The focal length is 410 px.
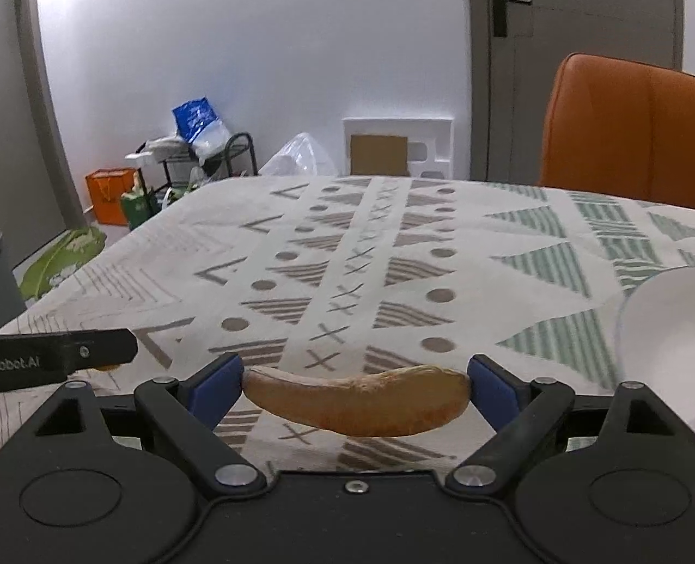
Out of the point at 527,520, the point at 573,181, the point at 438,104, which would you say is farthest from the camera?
the point at 438,104

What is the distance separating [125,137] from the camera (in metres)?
1.998

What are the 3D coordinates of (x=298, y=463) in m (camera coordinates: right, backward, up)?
(-0.023, -0.175, -0.085)

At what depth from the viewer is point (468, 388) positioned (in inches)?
4.87

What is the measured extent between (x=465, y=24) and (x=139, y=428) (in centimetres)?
160.5

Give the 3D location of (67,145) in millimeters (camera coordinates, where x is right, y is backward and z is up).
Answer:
(-1821, -2061, 851)

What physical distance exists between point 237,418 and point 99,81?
2.472 metres

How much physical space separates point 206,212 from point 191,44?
167.6 cm

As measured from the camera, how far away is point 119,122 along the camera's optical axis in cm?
195.8

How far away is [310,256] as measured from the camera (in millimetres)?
322

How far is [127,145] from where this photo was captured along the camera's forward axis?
2.023m

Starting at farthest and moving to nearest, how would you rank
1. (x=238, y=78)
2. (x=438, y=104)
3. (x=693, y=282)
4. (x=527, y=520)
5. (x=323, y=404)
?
1. (x=238, y=78)
2. (x=438, y=104)
3. (x=693, y=282)
4. (x=323, y=404)
5. (x=527, y=520)

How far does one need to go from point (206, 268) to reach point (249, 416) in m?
0.161

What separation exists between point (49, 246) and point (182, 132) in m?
1.376

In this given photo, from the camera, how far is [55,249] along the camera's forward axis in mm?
2075

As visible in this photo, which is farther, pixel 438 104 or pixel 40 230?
pixel 40 230

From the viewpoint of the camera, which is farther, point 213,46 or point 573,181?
point 213,46

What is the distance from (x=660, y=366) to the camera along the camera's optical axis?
17.6 cm

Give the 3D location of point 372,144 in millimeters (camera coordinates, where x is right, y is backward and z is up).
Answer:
(102, -1587, 558)

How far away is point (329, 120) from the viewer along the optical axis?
1634 mm

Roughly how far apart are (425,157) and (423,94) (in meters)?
0.256

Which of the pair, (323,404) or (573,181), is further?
(573,181)

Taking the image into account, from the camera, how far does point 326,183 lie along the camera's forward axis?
45.8cm
